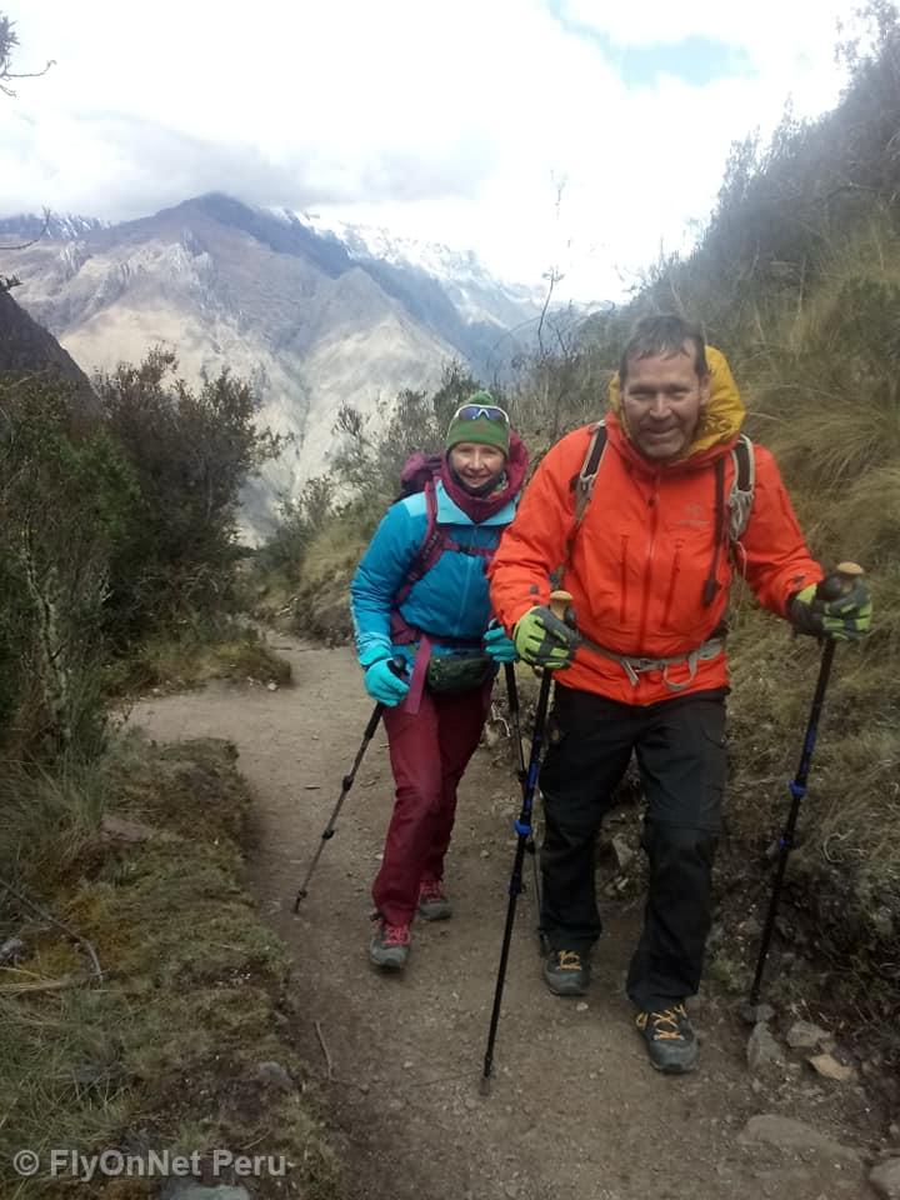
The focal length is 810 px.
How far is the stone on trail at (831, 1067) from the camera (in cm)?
281.1
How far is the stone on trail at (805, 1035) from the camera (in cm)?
293.0
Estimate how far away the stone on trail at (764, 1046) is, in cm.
296.5
